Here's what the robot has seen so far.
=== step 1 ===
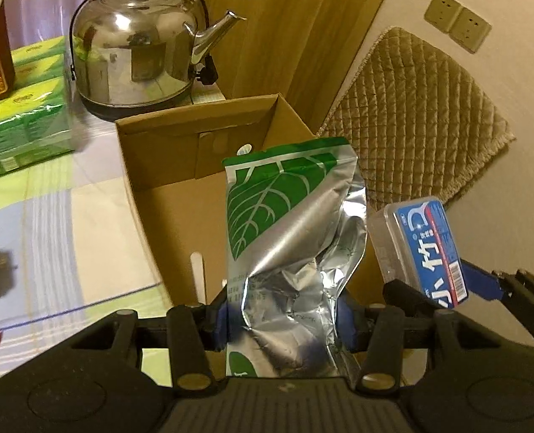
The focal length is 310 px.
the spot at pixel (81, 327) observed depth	291mm
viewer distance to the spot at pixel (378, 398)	55mm
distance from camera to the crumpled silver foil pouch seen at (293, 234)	124mm
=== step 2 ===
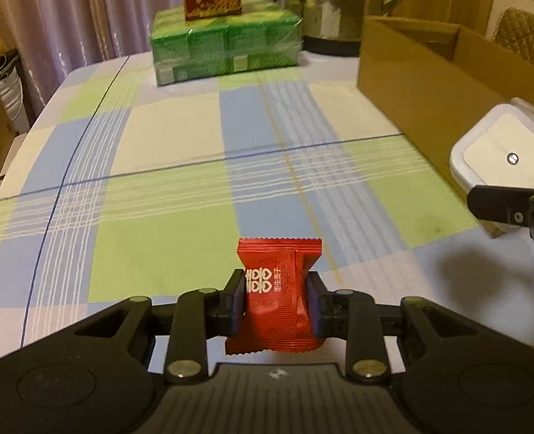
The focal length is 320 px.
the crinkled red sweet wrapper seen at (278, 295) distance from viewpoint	141mm
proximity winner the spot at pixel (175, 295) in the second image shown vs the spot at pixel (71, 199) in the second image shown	The spot at pixel (175, 295) in the second image shown
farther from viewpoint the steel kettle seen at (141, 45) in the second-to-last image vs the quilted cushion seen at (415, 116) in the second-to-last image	The quilted cushion
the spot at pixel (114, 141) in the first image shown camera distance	447mm
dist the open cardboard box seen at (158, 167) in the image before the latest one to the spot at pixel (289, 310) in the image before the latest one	319mm
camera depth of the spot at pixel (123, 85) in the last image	516mm
